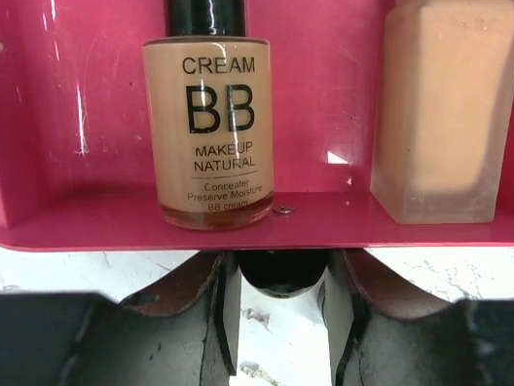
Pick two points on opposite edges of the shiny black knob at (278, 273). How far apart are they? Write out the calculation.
Actual span ≈ 2.6 cm
Edges: (243, 273), (322, 273)
Apparent span = 322 - 243 = 79 px
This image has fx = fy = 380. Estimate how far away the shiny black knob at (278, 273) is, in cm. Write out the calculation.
Distance from the camera = focal length · actual span / apparent span = 380 · 2.6 / 79 = 12.5 cm
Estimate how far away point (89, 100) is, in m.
0.127
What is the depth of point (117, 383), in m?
0.043
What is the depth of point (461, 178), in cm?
12.0
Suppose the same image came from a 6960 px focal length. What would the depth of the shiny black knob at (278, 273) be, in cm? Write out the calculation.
Distance from the camera = focal length · actual span / apparent span = 6960 · 2.6 / 79 = 229.1 cm
